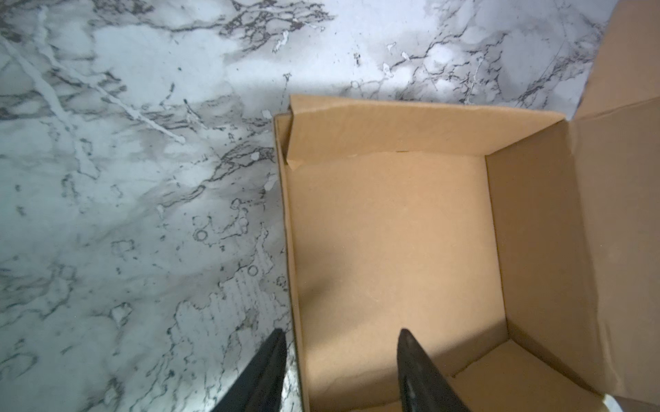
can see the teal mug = nope
depth reading for the point at (267, 140) = 0.131 metres
the point at (377, 14) distance from lens = 0.157 metres
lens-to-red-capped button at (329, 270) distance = red-capped button not visible
